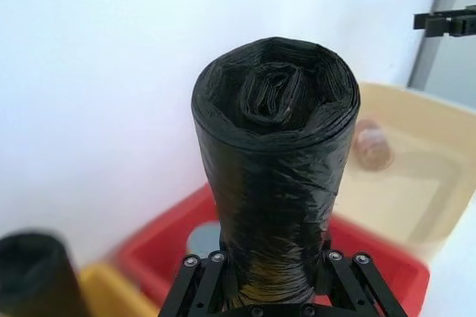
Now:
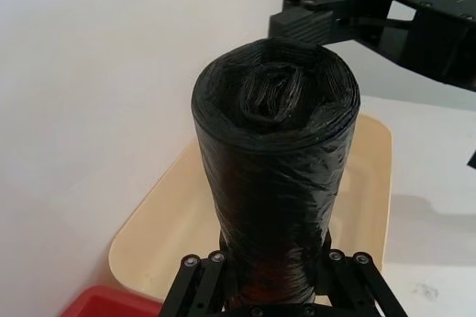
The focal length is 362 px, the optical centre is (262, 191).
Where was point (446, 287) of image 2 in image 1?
out of view
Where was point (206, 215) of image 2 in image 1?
hidden
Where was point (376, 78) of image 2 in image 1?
out of view
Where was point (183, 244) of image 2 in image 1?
hidden
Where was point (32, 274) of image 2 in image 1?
hidden
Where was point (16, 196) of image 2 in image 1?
hidden
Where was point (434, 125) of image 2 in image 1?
out of view
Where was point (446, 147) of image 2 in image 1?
out of view
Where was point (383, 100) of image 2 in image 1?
out of view
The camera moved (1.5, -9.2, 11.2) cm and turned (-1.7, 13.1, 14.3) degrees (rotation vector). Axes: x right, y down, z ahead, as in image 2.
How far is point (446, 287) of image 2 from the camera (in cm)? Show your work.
Same point in image 1: out of view, so can't triangulate
Depth by eye: about 39.3 cm
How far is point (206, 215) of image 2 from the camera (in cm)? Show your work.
Same point in image 1: hidden, so can't triangulate
Depth by eye: about 46.2 cm
